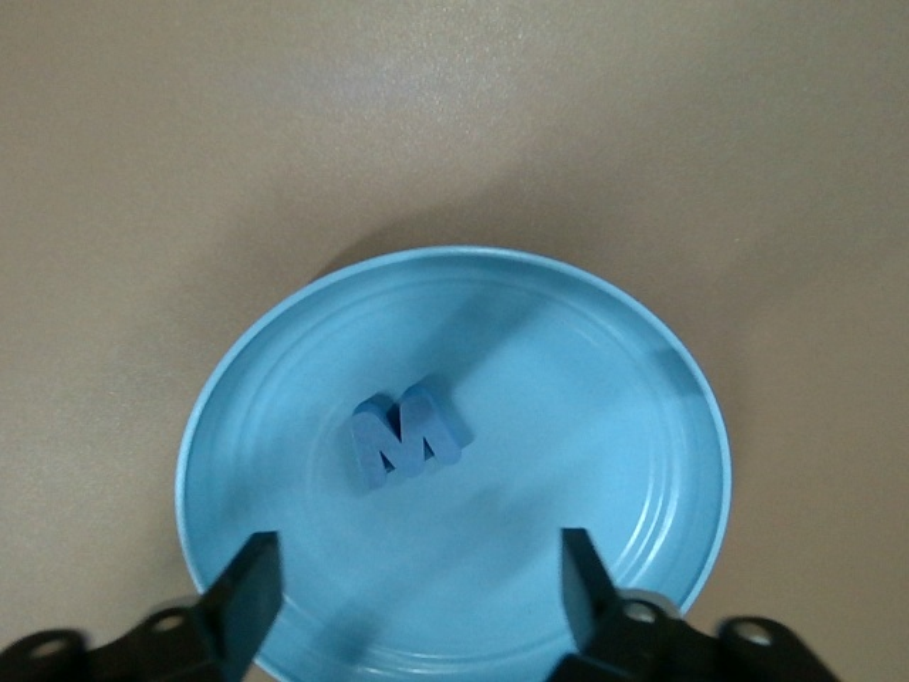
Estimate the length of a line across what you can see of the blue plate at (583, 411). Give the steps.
Physical span ≈ 19.0 cm
Edges: (179, 464), (729, 464)
Apparent span = 729 - 179 = 550 px
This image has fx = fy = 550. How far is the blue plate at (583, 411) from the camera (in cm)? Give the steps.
Depth = focal length * physical span / apparent span = 550 * 19.0 / 550 = 19.0 cm
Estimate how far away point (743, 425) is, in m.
0.219
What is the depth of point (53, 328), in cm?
19.4
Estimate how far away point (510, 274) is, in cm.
18.2
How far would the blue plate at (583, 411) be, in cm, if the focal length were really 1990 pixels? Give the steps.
Depth = focal length * physical span / apparent span = 1990 * 19.0 / 550 = 68.7 cm
